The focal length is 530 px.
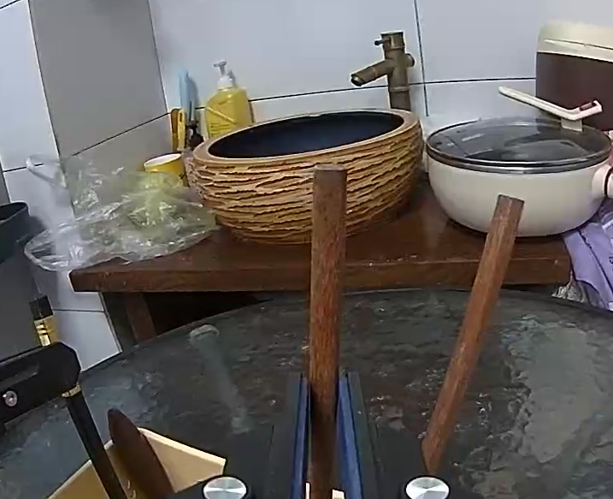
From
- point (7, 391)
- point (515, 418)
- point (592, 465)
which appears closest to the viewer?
point (7, 391)

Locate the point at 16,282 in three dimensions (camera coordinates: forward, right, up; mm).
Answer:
(912, -563, -62)

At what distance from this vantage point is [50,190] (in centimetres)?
85.8

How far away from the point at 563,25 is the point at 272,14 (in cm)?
59.4

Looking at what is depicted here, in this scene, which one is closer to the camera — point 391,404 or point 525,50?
point 391,404

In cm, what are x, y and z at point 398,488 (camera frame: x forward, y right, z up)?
(8.3, 1.6, -4.1)

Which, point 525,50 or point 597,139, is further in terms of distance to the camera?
point 525,50

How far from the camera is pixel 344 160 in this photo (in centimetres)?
71.4

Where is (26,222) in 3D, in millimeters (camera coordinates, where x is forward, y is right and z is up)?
(836, -495, 49)

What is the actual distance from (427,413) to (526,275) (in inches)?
12.23

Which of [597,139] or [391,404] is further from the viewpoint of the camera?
[597,139]

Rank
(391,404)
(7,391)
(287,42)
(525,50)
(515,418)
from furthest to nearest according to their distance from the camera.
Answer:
(287,42)
(525,50)
(391,404)
(515,418)
(7,391)

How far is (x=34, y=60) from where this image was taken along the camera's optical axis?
30.30 inches

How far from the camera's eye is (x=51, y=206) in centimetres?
87.2

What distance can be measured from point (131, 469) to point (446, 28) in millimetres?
1002

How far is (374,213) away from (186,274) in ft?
0.977

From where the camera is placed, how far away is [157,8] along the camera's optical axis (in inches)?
42.91

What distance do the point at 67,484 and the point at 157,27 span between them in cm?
112.8

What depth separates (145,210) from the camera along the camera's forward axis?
872 millimetres

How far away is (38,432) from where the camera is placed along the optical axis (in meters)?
0.462

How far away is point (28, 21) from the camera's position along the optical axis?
742 millimetres

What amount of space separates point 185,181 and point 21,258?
0.366 metres

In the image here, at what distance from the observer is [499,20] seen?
0.941 meters
